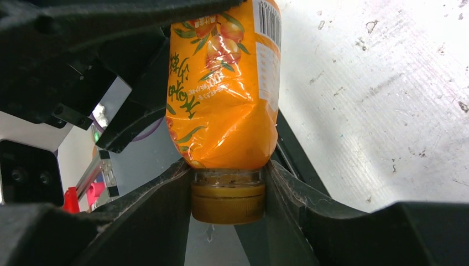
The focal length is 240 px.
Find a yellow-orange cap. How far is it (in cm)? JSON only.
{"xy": [225, 205], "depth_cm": 11.1}
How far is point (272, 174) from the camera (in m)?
0.113
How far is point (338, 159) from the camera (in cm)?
29.0
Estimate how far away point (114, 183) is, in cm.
71.8
